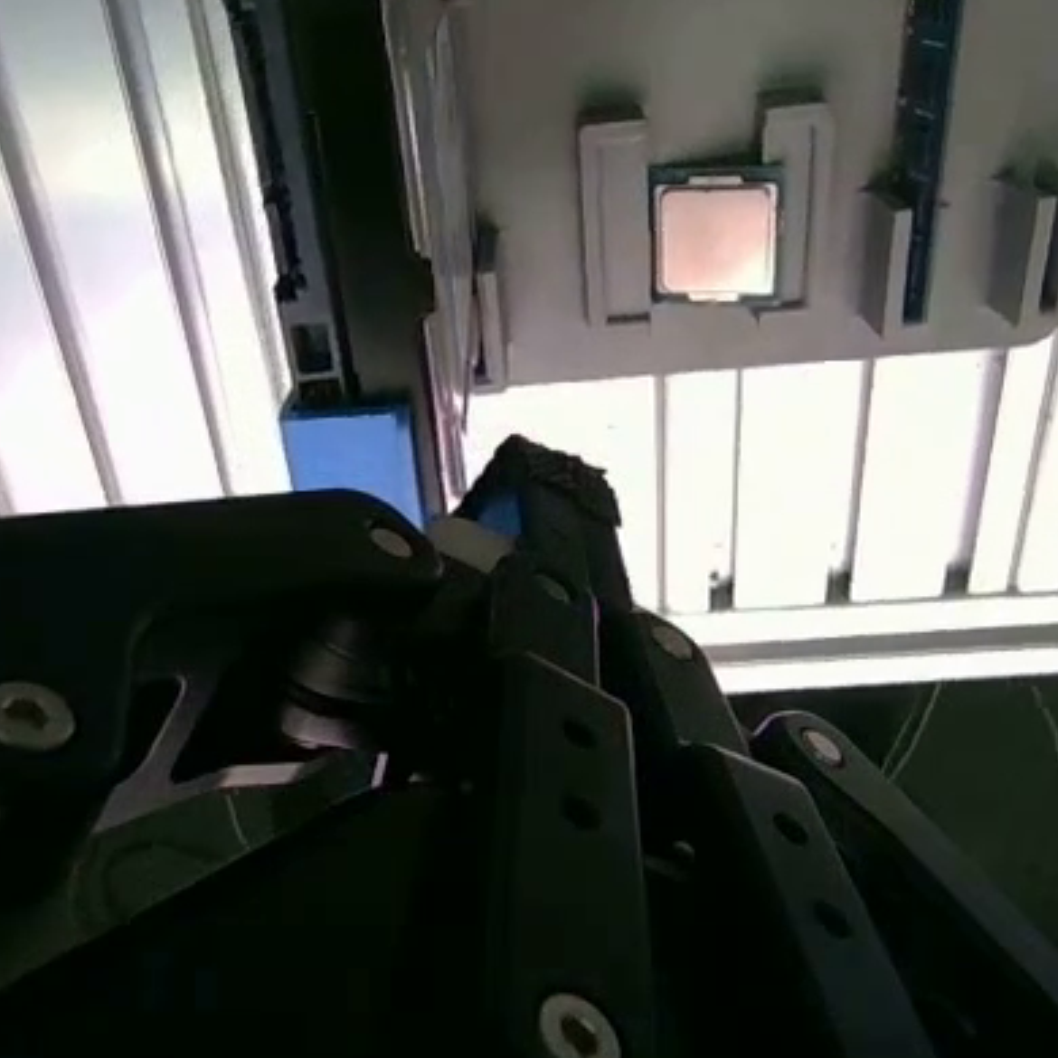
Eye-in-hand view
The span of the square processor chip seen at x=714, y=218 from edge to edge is 0.032 metres.
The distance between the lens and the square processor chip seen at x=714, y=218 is 0.287 metres.
